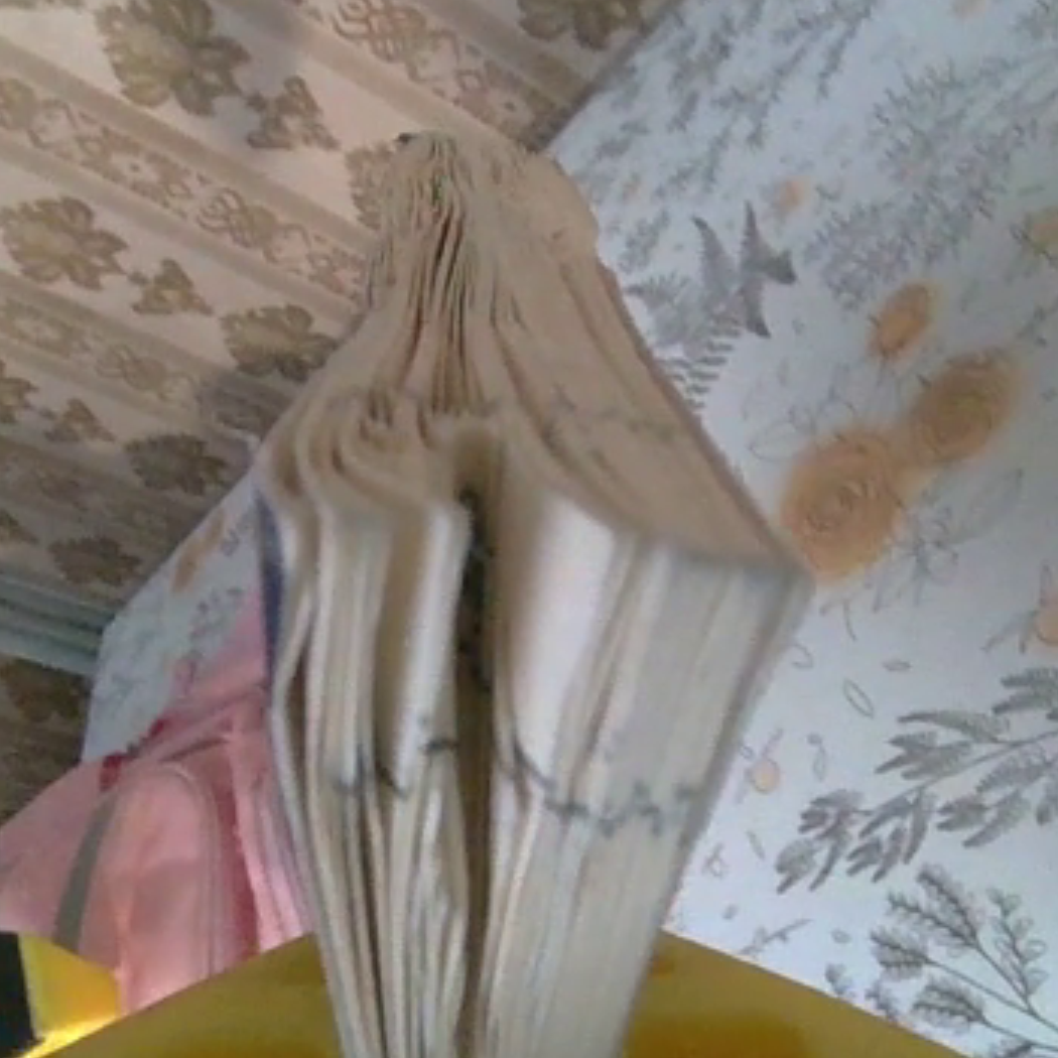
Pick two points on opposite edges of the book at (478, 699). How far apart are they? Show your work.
True size ≈ 2.3 cm
Edge pixels: (268, 622), (716, 787)
Size in the image = sqrt((716 - 268)^2 + (787 - 622)^2) = 477 px
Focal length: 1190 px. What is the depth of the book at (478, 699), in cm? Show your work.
Depth = focal length * true size / size in the image = 1190 * 2.3 / 477 = 5.7 cm
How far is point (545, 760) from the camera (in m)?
0.06
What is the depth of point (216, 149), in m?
0.60
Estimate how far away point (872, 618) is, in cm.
30.9
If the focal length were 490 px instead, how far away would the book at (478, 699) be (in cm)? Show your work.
Depth = focal length * true size / size in the image = 490 * 2.3 / 477 = 2.4 cm
